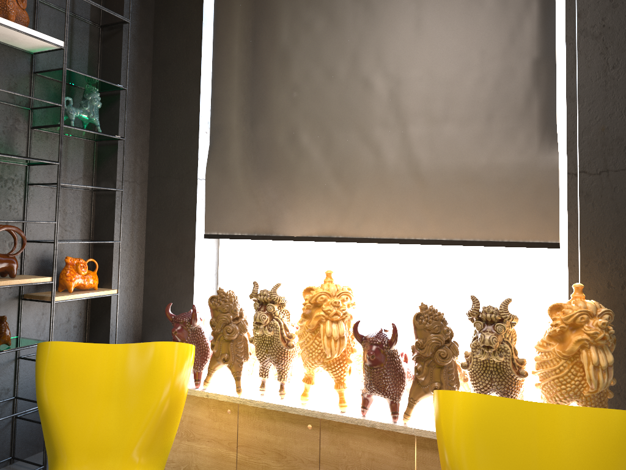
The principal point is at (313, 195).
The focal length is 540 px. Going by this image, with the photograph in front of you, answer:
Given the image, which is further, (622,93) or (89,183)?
(89,183)

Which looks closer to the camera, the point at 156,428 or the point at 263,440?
the point at 156,428

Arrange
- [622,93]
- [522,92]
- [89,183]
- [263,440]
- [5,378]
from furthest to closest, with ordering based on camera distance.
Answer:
[89,183] > [5,378] > [522,92] > [263,440] > [622,93]

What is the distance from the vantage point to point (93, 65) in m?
3.67

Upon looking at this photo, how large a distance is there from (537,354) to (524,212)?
2.81ft

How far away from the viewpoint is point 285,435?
2.62 metres

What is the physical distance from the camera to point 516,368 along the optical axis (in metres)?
2.22

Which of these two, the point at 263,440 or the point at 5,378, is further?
the point at 5,378

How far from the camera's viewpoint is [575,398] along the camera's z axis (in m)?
2.07

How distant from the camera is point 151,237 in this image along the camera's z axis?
3823mm

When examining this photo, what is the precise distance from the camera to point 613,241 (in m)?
2.43

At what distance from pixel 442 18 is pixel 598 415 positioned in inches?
87.9

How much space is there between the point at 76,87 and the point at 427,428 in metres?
2.92

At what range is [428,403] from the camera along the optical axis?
2658mm

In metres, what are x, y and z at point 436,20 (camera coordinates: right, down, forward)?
(0.70, -0.99, 3.07)

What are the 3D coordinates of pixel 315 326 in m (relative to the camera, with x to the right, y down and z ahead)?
(0.01, 0.60, 2.49)

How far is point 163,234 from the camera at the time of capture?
378 cm

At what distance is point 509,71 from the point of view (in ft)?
9.45

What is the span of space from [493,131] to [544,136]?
25 cm

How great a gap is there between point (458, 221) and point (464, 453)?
5.05 ft

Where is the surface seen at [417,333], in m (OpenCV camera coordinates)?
(0.45, 0.59, 2.33)

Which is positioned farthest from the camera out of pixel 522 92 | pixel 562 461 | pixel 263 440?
pixel 522 92

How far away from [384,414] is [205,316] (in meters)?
1.66
